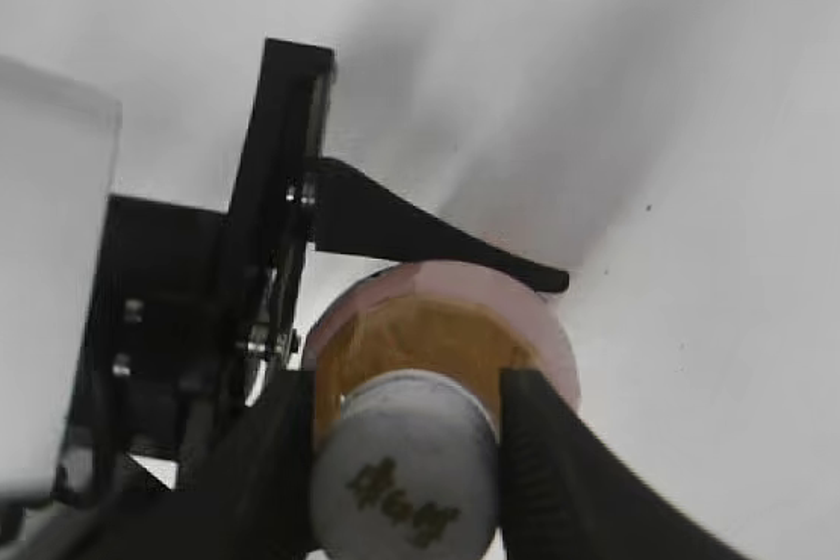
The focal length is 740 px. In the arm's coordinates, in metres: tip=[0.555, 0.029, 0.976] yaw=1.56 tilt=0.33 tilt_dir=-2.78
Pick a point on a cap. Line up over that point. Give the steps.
Cap: at (404, 480)
Where the gripper would land: (409, 426)
Error right in the image ≈ 0.001 m
Error up in the image ≈ -0.001 m
Image right, in the arm's axes = (cos(yaw), sin(yaw)) = (cos(1.56), sin(1.56)) = (0.011, 1.000)
Image up, in the arm's axes = (-sin(yaw), cos(yaw)) = (-1.000, 0.011)
Move = error right × image right + error up × image up = 0.001 × (0.011, 1.000) + (-0.001) × (-1.000, 0.011) = (0.001, 0.001) m
Goal = tip + move = (0.555, 0.029) + (0.001, 0.001) = (0.556, 0.030) m
Length of the move = √(0.001² + 0.001²) = 0.001 m
Lined up before moving (within 0.02 m)? 0.001 < 0.02, so yes
